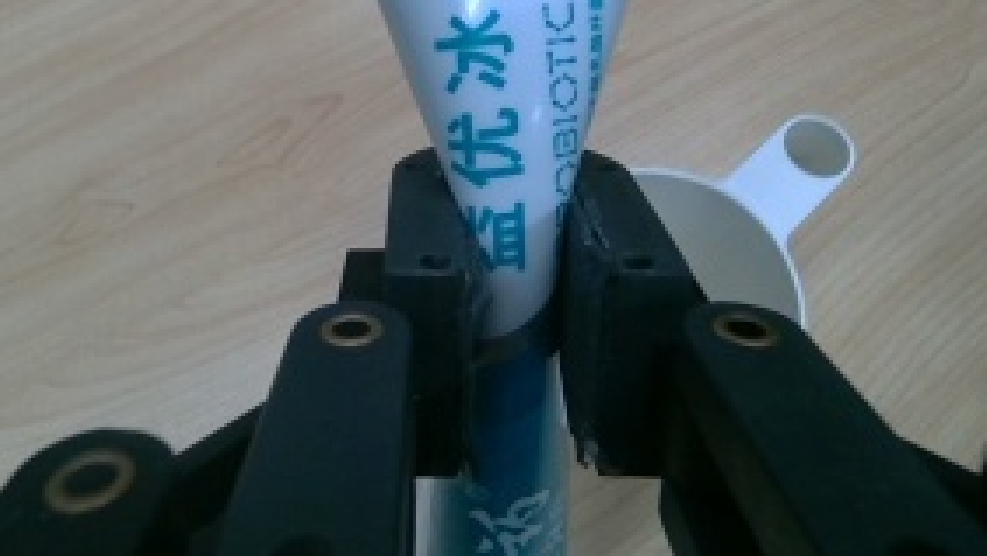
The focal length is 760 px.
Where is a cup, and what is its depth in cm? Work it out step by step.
Position in the image: (733, 218)
Endpoints: (635, 168), (806, 220)
Apparent size = sqrt((806 - 635)**2 + (220 - 168)**2) = 179 px
Real size ~ 4.8 cm
Depth = focal length * real size / apparent size = 760 * 4.8 / 179 = 20.4 cm
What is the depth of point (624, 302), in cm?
7.6
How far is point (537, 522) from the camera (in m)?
0.095
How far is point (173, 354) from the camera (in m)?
0.287
